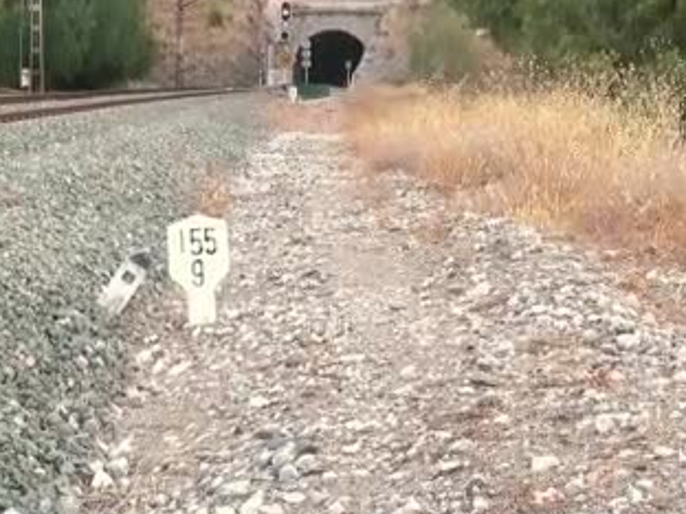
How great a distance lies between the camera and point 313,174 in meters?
17.7

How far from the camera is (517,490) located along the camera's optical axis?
14.4 ft

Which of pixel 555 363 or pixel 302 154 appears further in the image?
pixel 302 154

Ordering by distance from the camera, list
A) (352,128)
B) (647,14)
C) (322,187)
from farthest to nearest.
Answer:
(352,128)
(647,14)
(322,187)

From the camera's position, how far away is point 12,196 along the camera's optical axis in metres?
12.0

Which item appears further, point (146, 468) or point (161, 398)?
point (161, 398)

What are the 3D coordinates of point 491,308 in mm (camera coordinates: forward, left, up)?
(7187, -829, -288)

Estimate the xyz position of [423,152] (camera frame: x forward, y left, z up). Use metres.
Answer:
(15.69, -0.99, 1.29)

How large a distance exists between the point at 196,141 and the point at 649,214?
46.8ft

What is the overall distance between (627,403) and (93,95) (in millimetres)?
42150

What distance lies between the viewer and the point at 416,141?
1695 cm

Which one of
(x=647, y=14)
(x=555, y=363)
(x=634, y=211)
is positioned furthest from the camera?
(x=647, y=14)

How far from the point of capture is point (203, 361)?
23.5 ft

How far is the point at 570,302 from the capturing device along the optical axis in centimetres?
689

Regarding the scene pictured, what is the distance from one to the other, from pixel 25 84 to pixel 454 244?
41.6 m

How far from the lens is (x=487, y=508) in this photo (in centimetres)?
431

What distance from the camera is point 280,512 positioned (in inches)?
187

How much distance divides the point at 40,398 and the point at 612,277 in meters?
3.37

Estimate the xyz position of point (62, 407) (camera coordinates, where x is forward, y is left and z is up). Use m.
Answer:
(6.26, 1.39, -0.75)

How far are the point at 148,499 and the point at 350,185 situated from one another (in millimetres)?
10824

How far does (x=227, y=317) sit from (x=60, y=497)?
296 cm

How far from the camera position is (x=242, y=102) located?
4652 cm

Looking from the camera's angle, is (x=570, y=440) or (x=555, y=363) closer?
(x=570, y=440)
